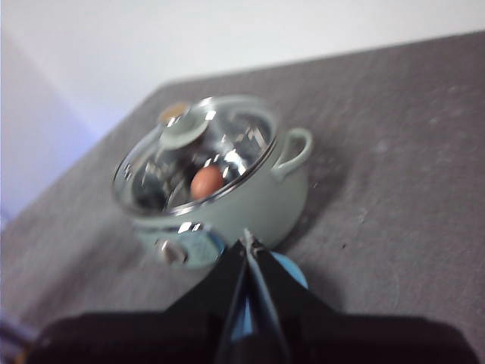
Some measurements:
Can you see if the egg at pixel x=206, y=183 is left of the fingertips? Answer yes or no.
Yes
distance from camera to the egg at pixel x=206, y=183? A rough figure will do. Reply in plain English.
Roughly 47 cm from the viewpoint.
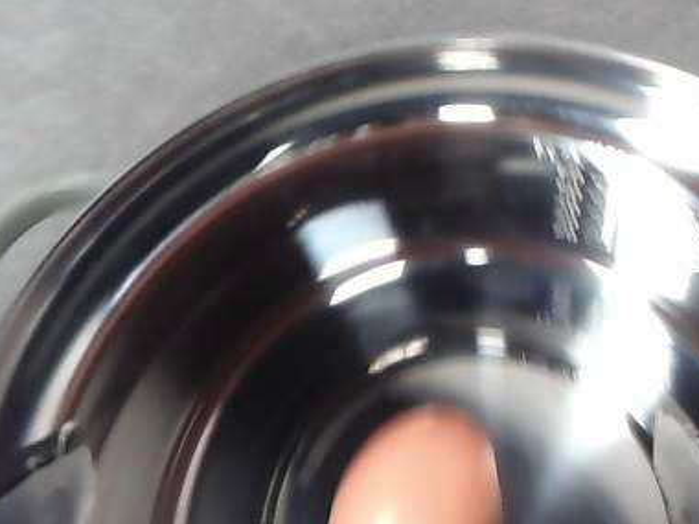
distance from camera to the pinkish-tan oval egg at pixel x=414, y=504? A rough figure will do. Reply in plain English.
Roughly 22 cm from the viewpoint.
